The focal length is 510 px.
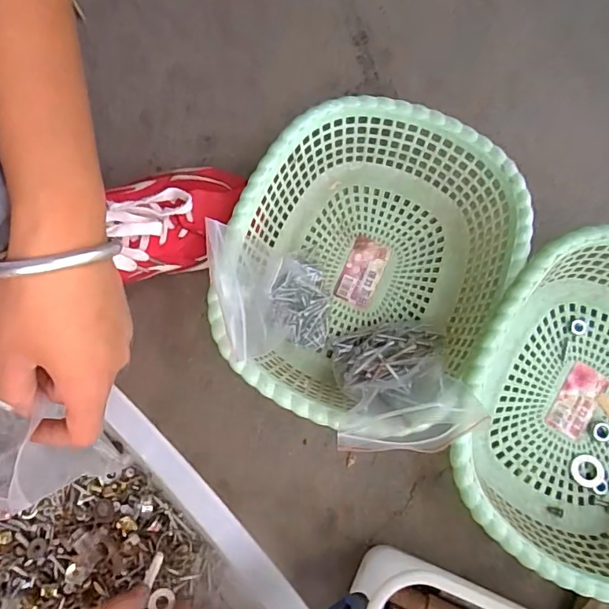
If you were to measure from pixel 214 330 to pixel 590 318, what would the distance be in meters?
0.331

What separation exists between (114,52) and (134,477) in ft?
1.400

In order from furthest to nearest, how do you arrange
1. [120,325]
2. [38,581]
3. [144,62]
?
[144,62], [38,581], [120,325]

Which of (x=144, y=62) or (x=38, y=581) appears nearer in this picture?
(x=38, y=581)

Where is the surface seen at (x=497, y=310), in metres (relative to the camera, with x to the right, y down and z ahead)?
(0.149, 0.005, 0.390)

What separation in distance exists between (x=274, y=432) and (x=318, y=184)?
0.776 ft

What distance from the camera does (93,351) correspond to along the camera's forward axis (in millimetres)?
260

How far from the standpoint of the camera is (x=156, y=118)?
0.512m

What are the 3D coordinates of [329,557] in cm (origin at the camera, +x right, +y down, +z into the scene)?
(2.1, 21.5, 43.0)

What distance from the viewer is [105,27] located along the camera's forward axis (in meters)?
0.535

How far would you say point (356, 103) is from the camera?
1.406 feet

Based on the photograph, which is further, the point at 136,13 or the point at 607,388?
the point at 136,13

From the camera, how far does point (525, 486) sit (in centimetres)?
43.7

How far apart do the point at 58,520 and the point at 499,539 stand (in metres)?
0.358

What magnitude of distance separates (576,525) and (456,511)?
10.1cm

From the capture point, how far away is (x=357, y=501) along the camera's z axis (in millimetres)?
443

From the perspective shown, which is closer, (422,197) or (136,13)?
(422,197)

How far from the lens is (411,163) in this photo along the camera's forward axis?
1.554 feet

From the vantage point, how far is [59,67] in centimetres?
24.0

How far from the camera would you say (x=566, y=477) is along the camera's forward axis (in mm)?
441

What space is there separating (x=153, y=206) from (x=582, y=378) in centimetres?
40.4

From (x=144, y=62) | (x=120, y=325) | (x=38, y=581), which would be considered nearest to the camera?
(x=120, y=325)

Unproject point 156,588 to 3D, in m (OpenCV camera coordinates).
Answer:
(-0.120, 0.231, 0.411)
